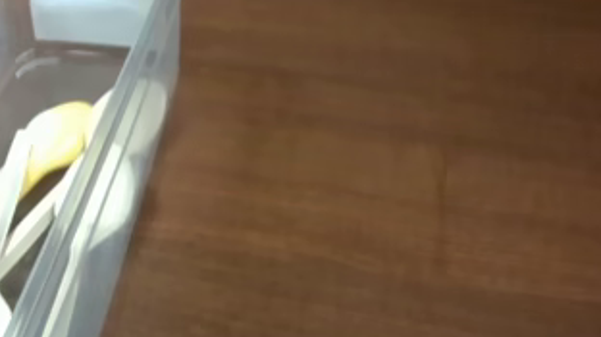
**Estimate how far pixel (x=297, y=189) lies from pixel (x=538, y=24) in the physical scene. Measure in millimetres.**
263 millimetres

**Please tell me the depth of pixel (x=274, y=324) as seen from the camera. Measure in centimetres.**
27.3 centimetres

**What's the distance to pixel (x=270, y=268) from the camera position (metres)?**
0.295 metres

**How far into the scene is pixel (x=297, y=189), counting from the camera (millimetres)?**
337 millimetres

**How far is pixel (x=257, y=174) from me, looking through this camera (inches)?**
13.4 inches

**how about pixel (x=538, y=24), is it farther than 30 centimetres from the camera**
Yes

